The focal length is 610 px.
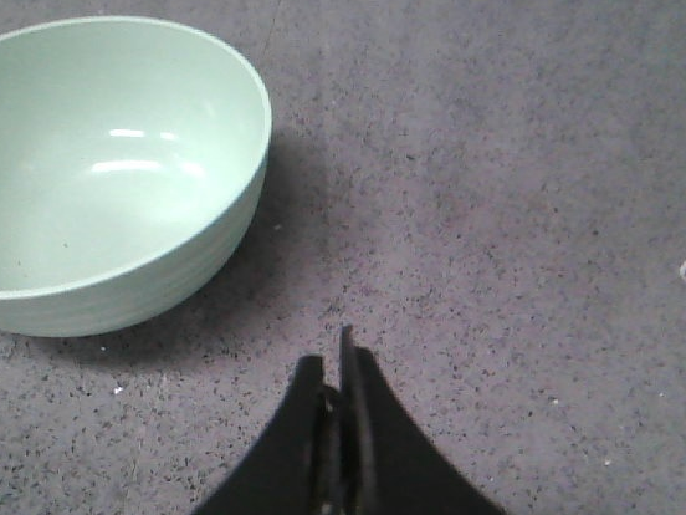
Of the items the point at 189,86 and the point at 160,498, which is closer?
the point at 160,498

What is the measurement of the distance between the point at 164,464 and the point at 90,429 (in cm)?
4.2

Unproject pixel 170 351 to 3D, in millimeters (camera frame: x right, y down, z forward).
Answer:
(-90, 49, 322)

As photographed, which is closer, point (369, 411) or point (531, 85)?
point (369, 411)

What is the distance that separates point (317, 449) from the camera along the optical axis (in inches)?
3.30

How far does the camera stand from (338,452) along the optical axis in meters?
0.097

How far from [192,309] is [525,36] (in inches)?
13.96

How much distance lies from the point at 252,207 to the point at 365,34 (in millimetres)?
268

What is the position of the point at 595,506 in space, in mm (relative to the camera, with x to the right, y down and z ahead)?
(111, 109, 280)

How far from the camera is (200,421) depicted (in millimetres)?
300

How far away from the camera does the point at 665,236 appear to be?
0.374m

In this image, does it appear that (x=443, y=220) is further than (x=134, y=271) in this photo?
Yes

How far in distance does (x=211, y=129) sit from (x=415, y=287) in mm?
154

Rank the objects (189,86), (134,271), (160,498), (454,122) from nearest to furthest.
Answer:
(134,271)
(160,498)
(189,86)
(454,122)

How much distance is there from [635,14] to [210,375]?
46.5 centimetres

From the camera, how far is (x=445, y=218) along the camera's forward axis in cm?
38.1

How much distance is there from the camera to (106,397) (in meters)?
0.307

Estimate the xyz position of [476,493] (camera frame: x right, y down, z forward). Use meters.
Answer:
(0.015, 0.027, 0.072)

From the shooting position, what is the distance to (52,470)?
285 millimetres

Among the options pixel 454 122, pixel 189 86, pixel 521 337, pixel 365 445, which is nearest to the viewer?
pixel 365 445

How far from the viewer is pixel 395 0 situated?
0.536m

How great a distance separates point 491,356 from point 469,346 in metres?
0.012

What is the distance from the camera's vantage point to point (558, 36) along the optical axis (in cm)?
50.4
